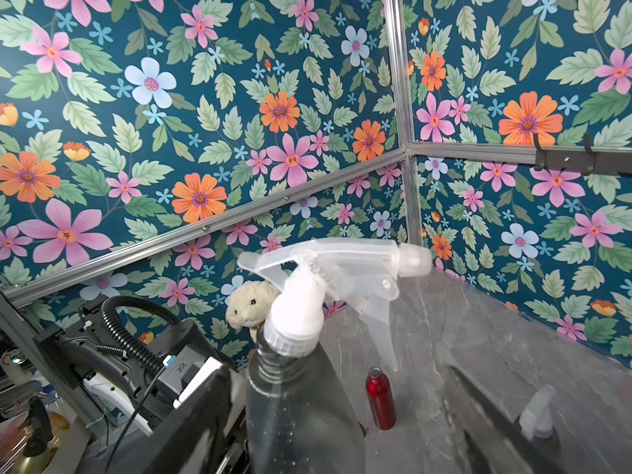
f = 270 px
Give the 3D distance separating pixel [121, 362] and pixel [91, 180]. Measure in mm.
Approx. 385 mm
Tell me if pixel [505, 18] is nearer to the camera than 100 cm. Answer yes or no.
Yes
